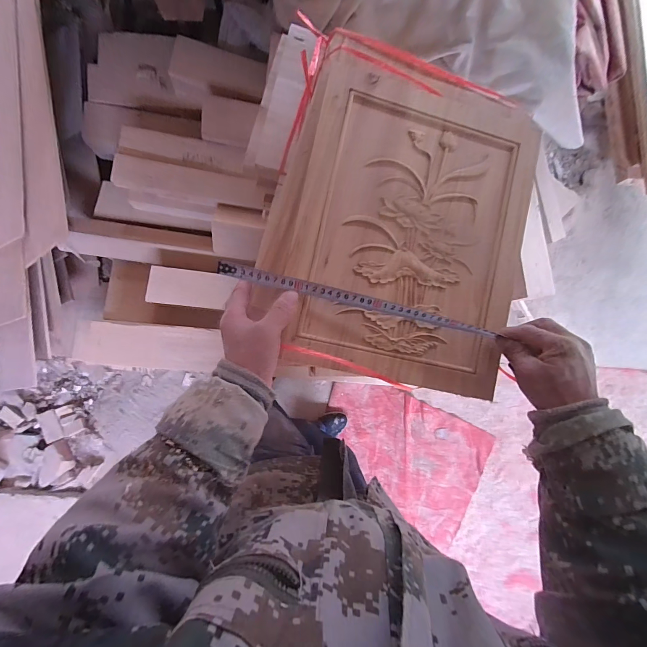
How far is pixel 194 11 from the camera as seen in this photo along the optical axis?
0.869 metres

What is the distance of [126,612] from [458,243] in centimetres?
49.2

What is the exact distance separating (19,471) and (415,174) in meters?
1.656

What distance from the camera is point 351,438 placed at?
1.348 m

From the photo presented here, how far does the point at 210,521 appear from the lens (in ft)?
0.937

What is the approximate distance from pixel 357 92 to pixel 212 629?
526 millimetres

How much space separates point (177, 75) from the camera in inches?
41.24

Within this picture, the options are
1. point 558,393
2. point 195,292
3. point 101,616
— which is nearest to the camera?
point 101,616

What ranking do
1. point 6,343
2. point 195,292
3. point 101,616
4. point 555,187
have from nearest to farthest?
point 101,616
point 195,292
point 6,343
point 555,187

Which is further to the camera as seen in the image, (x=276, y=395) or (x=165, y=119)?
(x=276, y=395)

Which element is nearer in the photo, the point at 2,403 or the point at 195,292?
the point at 195,292

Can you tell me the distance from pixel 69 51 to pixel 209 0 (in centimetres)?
49.2

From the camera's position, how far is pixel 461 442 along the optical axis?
4.666ft

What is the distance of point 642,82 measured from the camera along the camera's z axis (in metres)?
1.198

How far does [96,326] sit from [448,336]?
35.62 inches

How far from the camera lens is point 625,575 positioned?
272mm

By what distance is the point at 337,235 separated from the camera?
41.4cm

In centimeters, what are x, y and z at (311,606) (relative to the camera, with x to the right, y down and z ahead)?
(-0.7, 17.5, 19.9)

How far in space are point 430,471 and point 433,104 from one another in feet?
4.576

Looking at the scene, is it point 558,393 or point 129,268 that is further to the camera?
point 129,268

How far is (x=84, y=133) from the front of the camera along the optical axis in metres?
1.063

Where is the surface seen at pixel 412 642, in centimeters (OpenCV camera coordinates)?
(4.9, 17.6, 17.8)

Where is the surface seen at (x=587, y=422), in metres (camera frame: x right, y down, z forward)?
(0.260, 0.097, 0.318)
